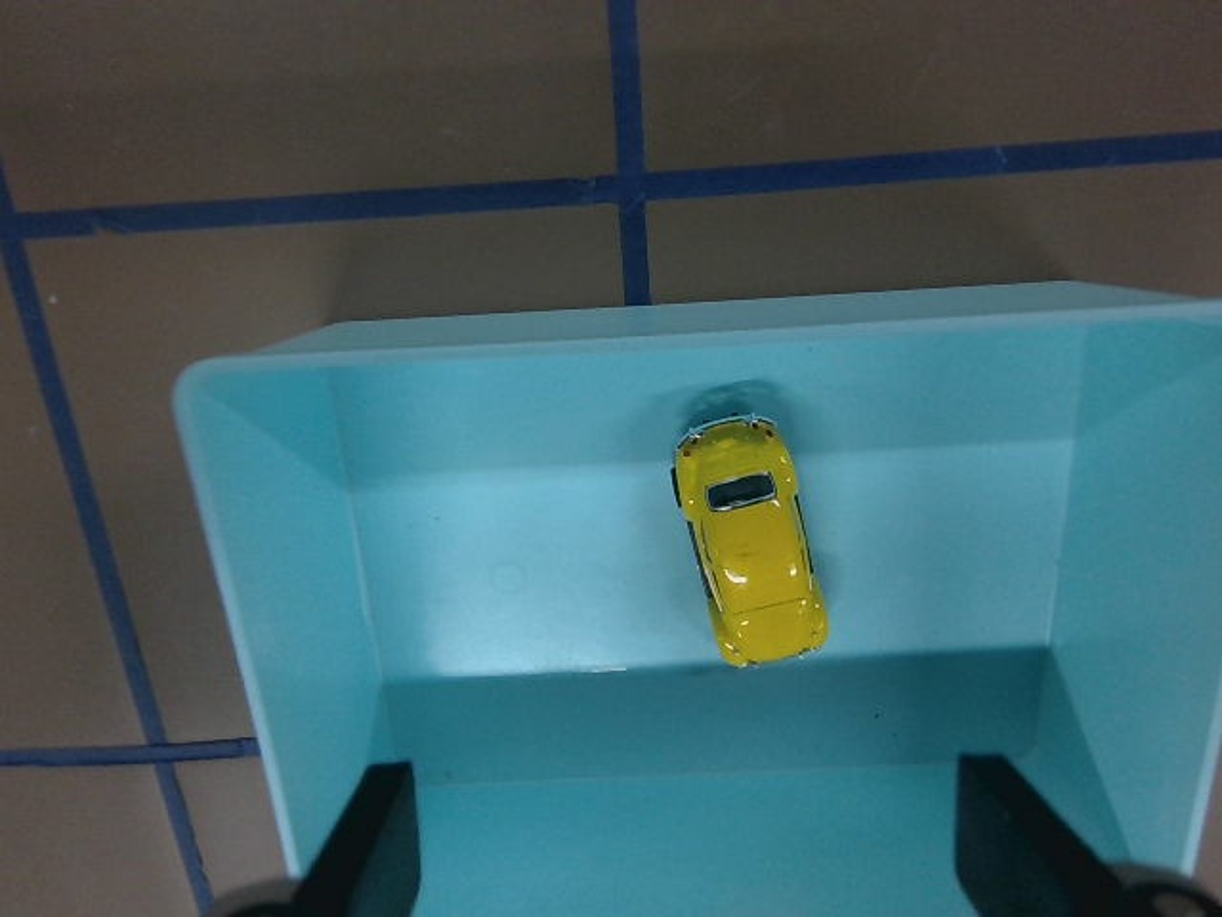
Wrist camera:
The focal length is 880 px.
teleop here, will the yellow beetle car near column 732, row 476 fit between the pads at 30 millimetres open? Answer yes or no. No
What distance separates the yellow beetle car near column 732, row 476 from the camera? Answer in mm. No need to be exact. 331 millimetres
Give me the longest visible dimension of the yellow beetle car near column 732, row 476. Answer in mm. No need to be exact. 97 millimetres
